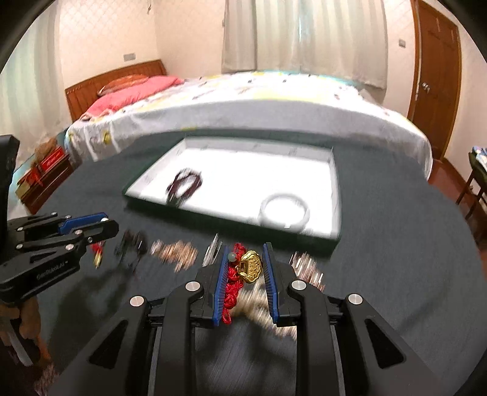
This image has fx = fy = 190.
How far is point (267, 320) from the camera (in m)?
0.148
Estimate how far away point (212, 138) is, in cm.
38.1
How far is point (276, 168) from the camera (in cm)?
32.5
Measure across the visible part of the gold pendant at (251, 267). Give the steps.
Physical span ≈ 1.7 cm
Opposite edges: (241, 257), (259, 275)
Span in the image = √((259 - 241)² + (275 - 257)²) = 25 px
